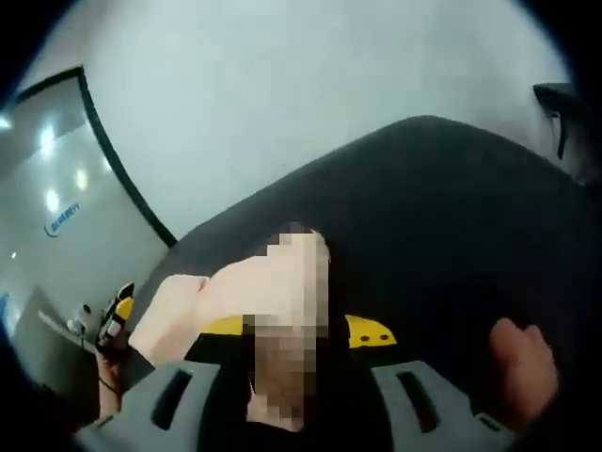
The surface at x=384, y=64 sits 0.388 metres from the camera.
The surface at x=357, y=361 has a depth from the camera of 0.061 metres.
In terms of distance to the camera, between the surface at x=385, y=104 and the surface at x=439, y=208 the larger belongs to the surface at x=385, y=104.
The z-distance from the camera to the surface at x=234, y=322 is 0.093 metres.
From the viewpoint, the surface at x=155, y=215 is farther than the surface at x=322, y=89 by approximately 0.417 metres.
